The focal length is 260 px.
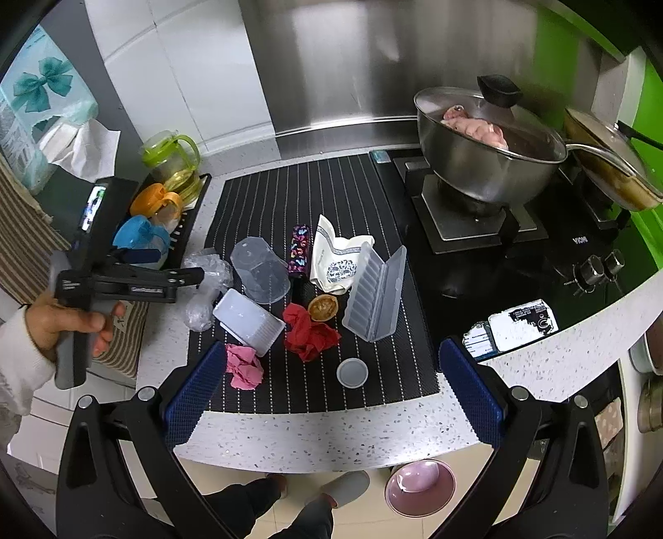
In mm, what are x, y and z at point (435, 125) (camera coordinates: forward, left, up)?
(240, -119, 162)

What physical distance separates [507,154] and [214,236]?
0.429m

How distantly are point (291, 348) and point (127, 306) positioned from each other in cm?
26.9

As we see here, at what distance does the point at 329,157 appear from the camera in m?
0.483

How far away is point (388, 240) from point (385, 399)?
0.207m

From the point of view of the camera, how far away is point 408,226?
35.2cm

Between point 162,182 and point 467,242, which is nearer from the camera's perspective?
point 467,242

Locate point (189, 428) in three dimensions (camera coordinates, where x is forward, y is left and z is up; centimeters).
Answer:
(6.7, 5.0, -5.7)

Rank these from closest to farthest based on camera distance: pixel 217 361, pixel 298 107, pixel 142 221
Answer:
pixel 217 361, pixel 142 221, pixel 298 107

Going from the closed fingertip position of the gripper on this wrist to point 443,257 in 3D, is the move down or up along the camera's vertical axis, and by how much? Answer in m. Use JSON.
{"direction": "up", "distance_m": 0.052}

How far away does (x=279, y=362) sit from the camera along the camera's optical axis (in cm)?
27.4

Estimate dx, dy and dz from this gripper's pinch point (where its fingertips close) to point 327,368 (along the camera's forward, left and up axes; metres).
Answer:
(0.135, 0.005, -0.073)

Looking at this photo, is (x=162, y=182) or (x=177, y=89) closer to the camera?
(x=177, y=89)

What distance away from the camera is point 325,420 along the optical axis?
23.4 cm

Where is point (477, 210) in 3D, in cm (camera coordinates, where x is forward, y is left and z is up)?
(33.2, -22.0, 8.7)

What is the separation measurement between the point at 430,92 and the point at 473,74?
7.63 inches

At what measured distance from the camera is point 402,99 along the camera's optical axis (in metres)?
0.407

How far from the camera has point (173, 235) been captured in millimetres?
420

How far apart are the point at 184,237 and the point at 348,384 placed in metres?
0.376

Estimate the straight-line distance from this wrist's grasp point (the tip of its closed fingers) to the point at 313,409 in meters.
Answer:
0.160

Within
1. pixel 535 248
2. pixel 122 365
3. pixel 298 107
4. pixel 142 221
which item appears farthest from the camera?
pixel 298 107

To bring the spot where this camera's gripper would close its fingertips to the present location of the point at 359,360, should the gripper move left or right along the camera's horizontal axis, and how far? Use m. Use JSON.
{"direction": "right", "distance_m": 0.029}

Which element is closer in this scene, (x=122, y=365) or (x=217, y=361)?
(x=217, y=361)

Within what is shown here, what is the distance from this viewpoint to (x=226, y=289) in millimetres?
320

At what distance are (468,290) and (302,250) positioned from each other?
8.56 inches

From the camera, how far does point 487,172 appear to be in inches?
8.97

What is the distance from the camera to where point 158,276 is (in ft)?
0.624
